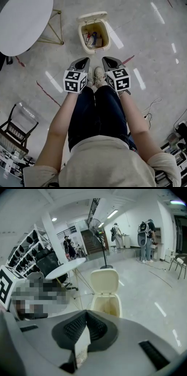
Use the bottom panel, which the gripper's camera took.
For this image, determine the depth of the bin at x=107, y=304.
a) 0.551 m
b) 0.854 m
a)
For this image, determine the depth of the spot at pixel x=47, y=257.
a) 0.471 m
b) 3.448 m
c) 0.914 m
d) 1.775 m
c)
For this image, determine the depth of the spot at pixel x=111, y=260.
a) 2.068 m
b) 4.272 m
a)
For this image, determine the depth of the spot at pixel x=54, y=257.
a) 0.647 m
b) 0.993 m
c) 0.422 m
b)
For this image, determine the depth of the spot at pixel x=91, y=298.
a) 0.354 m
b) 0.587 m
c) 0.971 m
c)
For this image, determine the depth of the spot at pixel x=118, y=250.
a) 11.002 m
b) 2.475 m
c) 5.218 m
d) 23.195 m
b)
